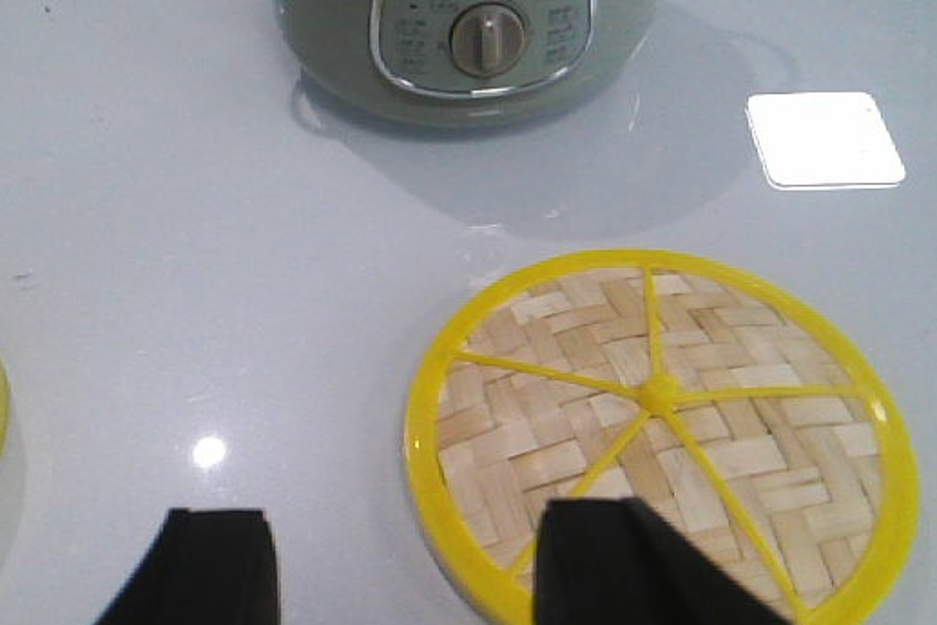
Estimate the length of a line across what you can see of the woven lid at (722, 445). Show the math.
Physical size ≈ 22.0 cm
Endpoints: (406, 449), (908, 443)
Size in pixels = √((908 - 406)² + (449 - 443)²) = 502 px
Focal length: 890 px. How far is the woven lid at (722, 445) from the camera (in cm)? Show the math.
Distance from the camera = focal length × physical size / size in pixels = 890 × 22.0 / 502 = 39.0 cm
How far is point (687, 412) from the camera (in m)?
0.385
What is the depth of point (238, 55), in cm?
62.0
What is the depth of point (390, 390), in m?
0.447
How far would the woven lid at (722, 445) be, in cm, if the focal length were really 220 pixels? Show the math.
Distance from the camera = focal length × physical size / size in pixels = 220 × 22.0 / 502 = 9.6 cm
